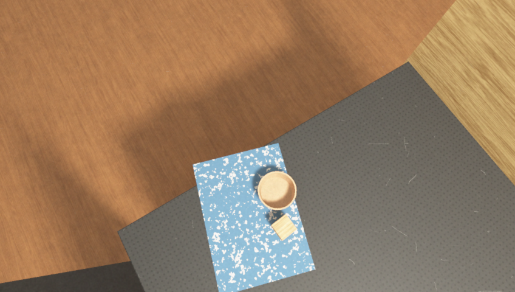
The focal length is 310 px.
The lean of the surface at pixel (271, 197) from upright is 90°.
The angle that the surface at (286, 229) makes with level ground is 0°.
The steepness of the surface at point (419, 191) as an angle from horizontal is 0°.
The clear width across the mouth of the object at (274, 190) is 7.7 cm.
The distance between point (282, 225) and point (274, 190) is 8.6 cm.
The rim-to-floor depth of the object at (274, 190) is 3.1 cm.
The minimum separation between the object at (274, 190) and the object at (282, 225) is 1.1 cm.
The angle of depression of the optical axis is 73°.
